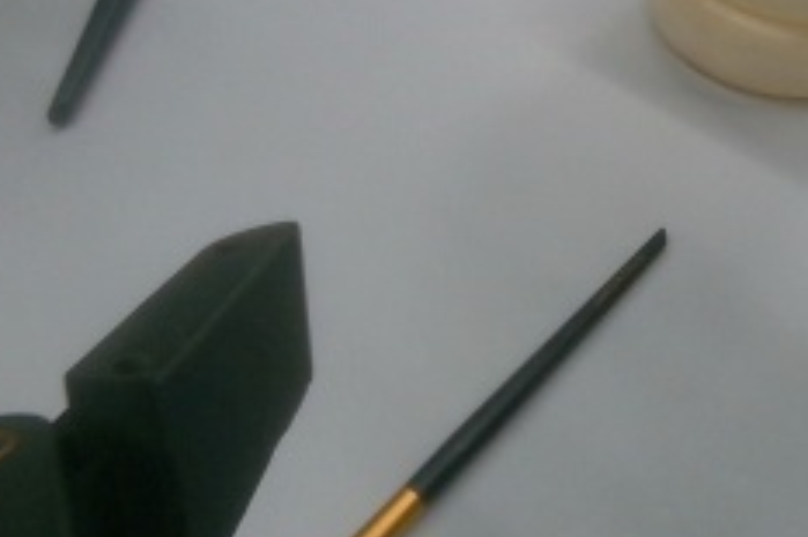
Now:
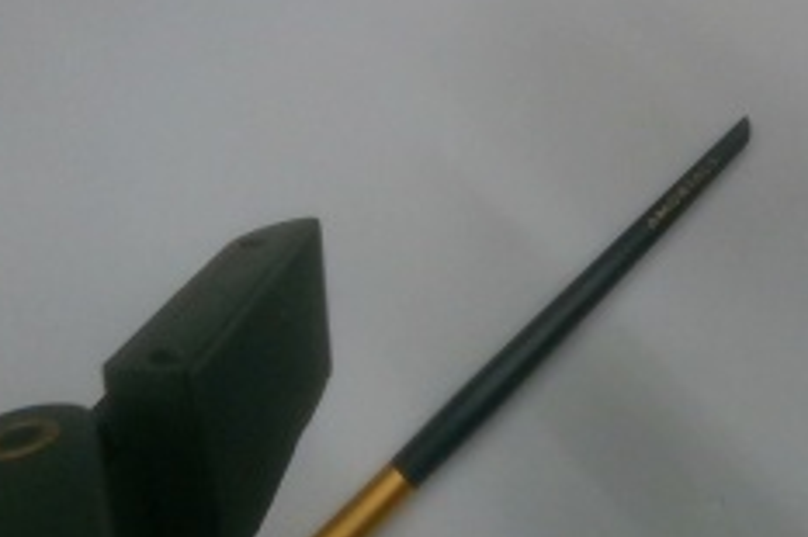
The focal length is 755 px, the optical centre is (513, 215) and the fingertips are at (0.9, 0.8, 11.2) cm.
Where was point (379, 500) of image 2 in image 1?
[397, 514]
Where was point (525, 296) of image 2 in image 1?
[505, 360]
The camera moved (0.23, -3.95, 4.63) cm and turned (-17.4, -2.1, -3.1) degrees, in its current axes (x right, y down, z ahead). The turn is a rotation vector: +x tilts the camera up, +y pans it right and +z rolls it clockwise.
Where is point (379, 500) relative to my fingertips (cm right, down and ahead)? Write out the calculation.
Match in image 1: (397, 514)
Lens distortion: small
With the camera's turn undone = (397, 514) rotated by (17.4, 2.1, 3.1) degrees = (423, 264)
Shift in y = 264 − 500 = -236 px
Pixels from centre = 264 − 215 = 49 px
Depth = (focal length × move down − pixels from centre × move ahead) / shift = (755 × (-3.95) − 49 × 4.63) / (-236) = (-2982.25 − 226.87) / (-236) = -3209.12 / (-236) = 13.6 cm
Right of the camera = (x − centre x) × depth / focal length = (379 − 513) × 13.6 / 755 = -2.4 cm
Down from the camera = (y − centre y) × depth / focal length = (500 − 215) × 13.6 / 755 = 5.1 cm
From the fingertips = (right, down, depth) − fingertips = (-2.4, 5.1, 13.6) − (0.9, 0.8, 11.2) = (-3.3, 4.3, 2.4) cm
Between the fingers? no
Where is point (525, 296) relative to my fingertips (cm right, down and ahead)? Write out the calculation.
Match in image 1: (505, 360)
Lens distortion: small
With the camera's turn undone = (505, 360) rotated by (17.4, 2.1, 3.1) degrees = (531, 129)
Shift in y = 129 − 296 = -167 px
Pixels from centre = 129 − 215 = -86 px
Depth = (focal length × move down − pixels from centre × move ahead) / shift = (755 × (-3.95) − (-86) × 4.63) / (-167) = (-2982.25 − (-398.18)) / (-167) = -2584.07 / (-167) = 15.5 cm
Right of the camera = (x − centre x) × depth / focal length = (525 − 513) × 15.5 / 755 = 0.2 cm
Down from the camera = (y − centre y) × depth / focal length = (296 − 215) × 15.5 / 755 = 1.7 cm
From the fingertips = (right, down, depth) − fingertips = (0.2, 1.7, 15.5) − (0.9, 0.8, 11.2) = (-0.7, 0.9, 4.3) cm
Between the fingers? no
